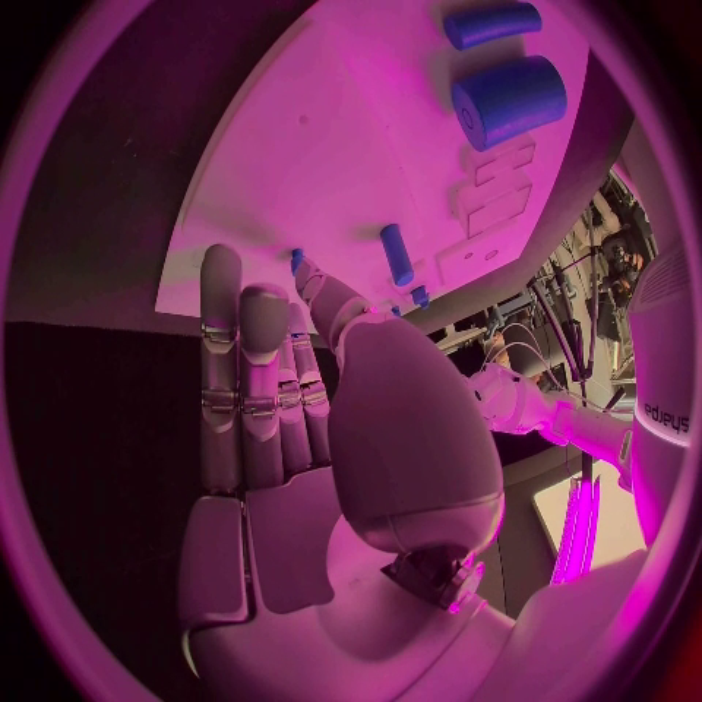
The range from the camera to the small peg at (397, 250) is 13.4 cm.
Along the camera's viewing axis, point (350, 234) is 15.4 cm out.
Point (224, 231) sits 10.8 cm from the camera.
The estimated depth of point (331, 250) from the camera is 16.6 cm.
Of point (321, 141) and point (411, 246), the camera is farther from point (411, 246).
The camera sees point (221, 212) at a depth of 9.5 cm.
